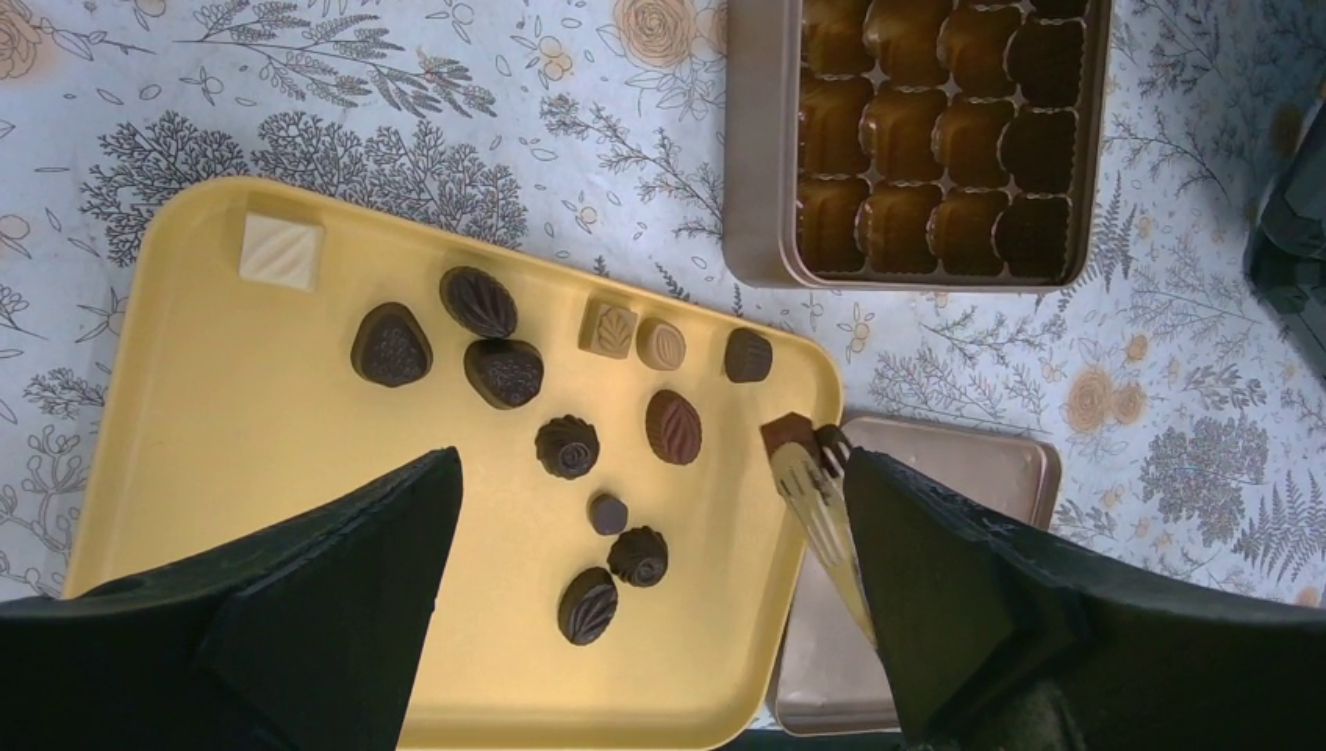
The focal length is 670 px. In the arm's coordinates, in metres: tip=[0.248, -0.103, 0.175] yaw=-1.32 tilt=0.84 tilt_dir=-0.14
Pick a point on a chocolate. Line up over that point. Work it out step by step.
Chocolate: at (504, 363)
Going straight down, the gripper lands at: (523, 390)
Error right in the picture ≈ -0.007 m
Error up in the picture ≈ 0.012 m
Picture right, in the arm's axes = (cos(yaw), sin(yaw)) = (cos(-1.32), sin(-1.32)) = (0.248, -0.969)
Picture up, in the arm's axes = (-sin(yaw), cos(yaw)) = (0.969, 0.248)
Move = error right * picture right + error up * picture up = -0.007 * (0.248, -0.969) + 0.012 * (0.969, 0.248) = (0.010, 0.010) m
New position = tip + move = (0.248, -0.103) + (0.010, 0.010) = (0.258, -0.093) m
Length of the move = sqrt(0.010^2 + 0.010^2) = 0.014 m
Already lined up (within 0.02 m)? 0.014 < 0.02, so yes
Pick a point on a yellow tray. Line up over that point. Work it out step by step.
Yellow tray: at (250, 429)
Going straight down, the gripper lands at: (523, 390)
Error right in the picture ≈ -0.103 m
Error up in the picture ≈ -0.012 m
Picture right, in the arm's axes = (cos(yaw), sin(yaw)) = (cos(-1.32), sin(-1.32)) = (0.248, -0.969)
Picture up, in the arm's axes = (-sin(yaw), cos(yaw)) = (0.969, 0.248)
Move = error right * picture right + error up * picture up = -0.103 * (0.248, -0.969) + (-0.012) * (0.969, 0.248) = (-0.037, 0.097) m
New position = tip + move = (0.248, -0.103) + (-0.037, 0.097) = (0.211, -0.006) m
Length of the move = sqrt((-0.037)^2 + 0.097^2) = 0.104 m
Already lined up (within 0.02 m)? 0.104 >= 0.02, so no
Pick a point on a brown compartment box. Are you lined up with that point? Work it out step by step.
Brown compartment box: at (954, 118)
Going straight down, the gripper lands at: (523, 390)
Error right in the picture ≈ 0.203 m
Error up in the picture ≈ 0.126 m
Picture right, in the arm's axes = (cos(yaw), sin(yaw)) = (cos(-1.32), sin(-1.32)) = (0.248, -0.969)
Picture up, in the arm's axes = (-sin(yaw), cos(yaw)) = (0.969, 0.248)
Move = error right * picture right + error up * picture up = 0.203 * (0.248, -0.969) + 0.126 * (0.969, 0.248) = (0.172, -0.165) m
New position = tip + move = (0.248, -0.103) + (0.172, -0.165) = (0.420, -0.268) m
Length of the move = sqrt(0.172^2 + (-0.165)^2) = 0.238 m
Lined up (within 0.02 m)? 0.238 >= 0.02, so no
